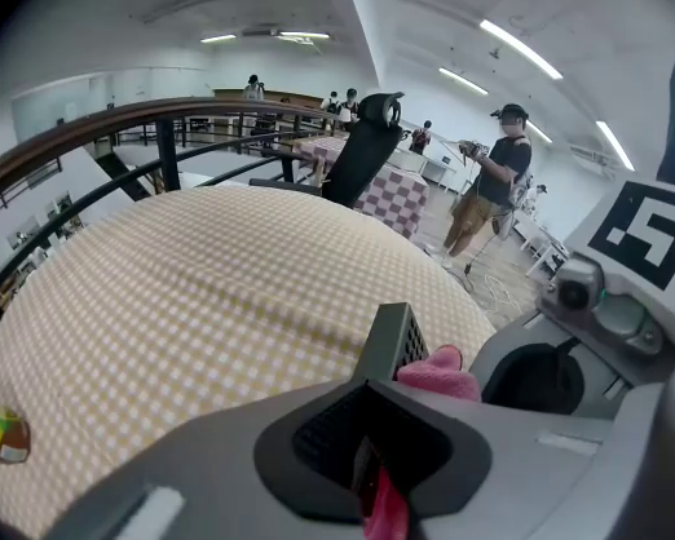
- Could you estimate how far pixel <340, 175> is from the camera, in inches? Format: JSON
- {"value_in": 39.6}
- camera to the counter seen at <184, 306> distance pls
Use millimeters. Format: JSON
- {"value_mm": 239}
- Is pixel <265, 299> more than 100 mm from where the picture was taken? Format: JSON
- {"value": true}
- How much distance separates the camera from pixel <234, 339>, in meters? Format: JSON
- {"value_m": 0.225}
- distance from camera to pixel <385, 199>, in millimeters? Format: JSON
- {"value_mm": 1417}
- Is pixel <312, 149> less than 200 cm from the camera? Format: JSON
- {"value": true}
